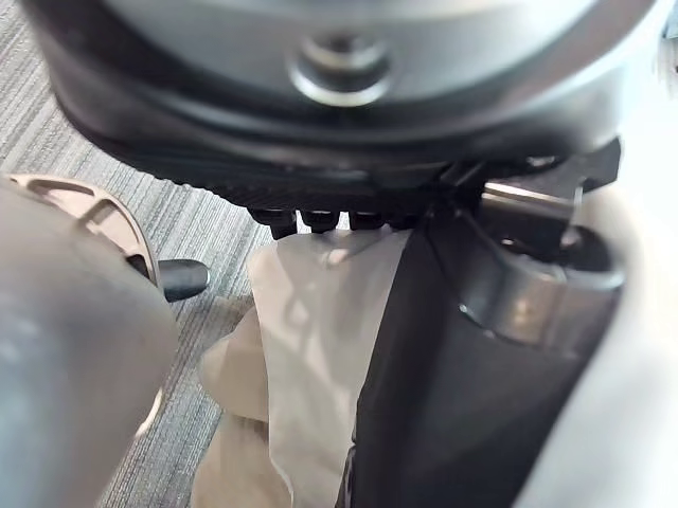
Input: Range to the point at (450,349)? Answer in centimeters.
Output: 4.7 centimeters.
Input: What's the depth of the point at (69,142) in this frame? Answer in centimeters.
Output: About 51.3 centimeters from the camera.
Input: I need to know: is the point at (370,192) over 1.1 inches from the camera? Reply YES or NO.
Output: YES
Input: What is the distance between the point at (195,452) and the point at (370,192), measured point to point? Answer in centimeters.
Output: It's about 62.2 centimeters.
